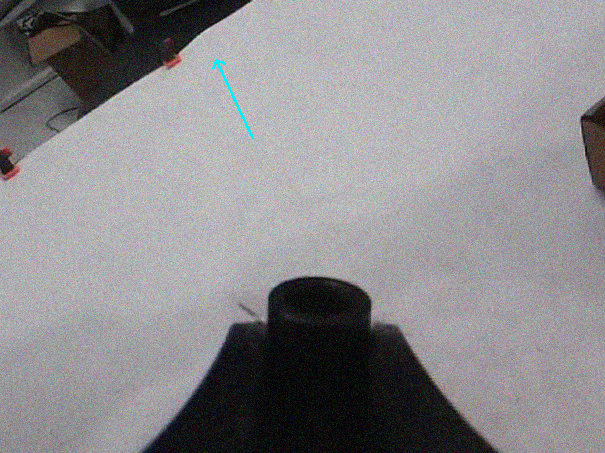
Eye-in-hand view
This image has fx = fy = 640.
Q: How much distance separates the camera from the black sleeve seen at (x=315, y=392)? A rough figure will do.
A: 10 cm
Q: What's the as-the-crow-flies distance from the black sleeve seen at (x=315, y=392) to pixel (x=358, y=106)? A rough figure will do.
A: 40 cm
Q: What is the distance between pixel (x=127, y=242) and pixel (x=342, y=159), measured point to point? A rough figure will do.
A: 17 cm
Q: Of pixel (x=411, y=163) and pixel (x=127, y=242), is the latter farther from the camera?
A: yes
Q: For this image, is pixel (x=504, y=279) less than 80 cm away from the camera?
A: yes
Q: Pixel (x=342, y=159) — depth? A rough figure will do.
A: 45 cm
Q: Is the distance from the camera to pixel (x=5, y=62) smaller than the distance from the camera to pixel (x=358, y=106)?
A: no
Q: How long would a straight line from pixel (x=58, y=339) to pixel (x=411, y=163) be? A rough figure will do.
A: 26 cm
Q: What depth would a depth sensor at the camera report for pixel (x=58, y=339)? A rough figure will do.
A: 44 cm
